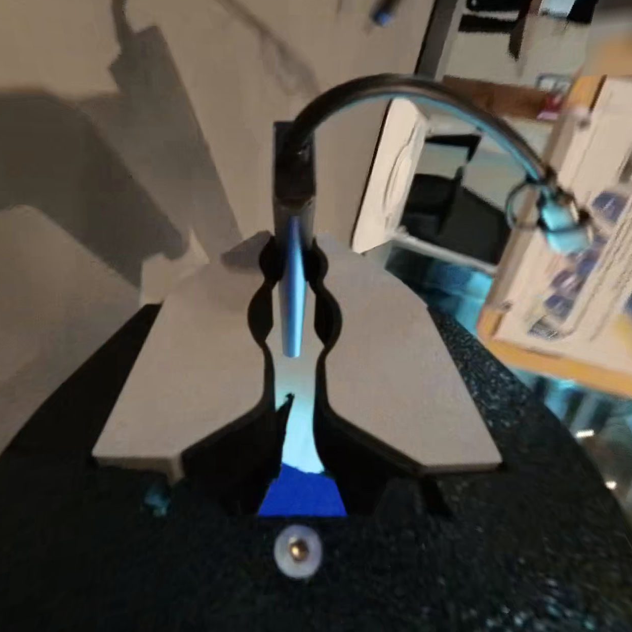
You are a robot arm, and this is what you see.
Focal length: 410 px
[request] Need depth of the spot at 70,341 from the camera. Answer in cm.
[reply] 13.9
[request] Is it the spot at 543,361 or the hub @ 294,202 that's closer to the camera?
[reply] hub @ 294,202
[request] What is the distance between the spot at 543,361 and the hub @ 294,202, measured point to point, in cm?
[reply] 49.3
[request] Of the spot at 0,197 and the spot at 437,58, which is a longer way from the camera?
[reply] spot at 437,58
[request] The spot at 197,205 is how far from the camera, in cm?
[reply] 17.2
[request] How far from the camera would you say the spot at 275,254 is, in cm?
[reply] 12.0
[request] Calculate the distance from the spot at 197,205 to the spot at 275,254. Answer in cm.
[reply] 7.3
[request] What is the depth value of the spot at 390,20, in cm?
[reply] 29.5
